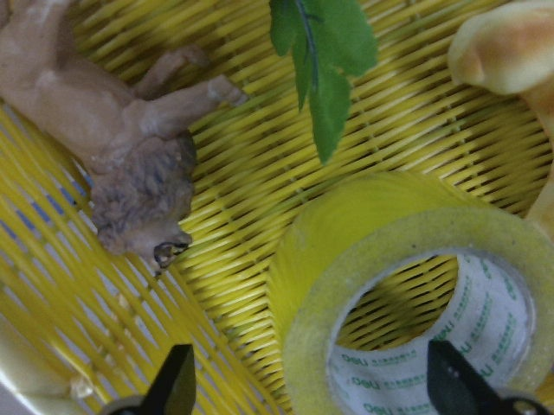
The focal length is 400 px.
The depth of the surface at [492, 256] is 13.7 cm.
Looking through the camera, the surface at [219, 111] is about 15.7 cm away.
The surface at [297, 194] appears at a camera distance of 17.5 cm.
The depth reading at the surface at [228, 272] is 18.1 cm.
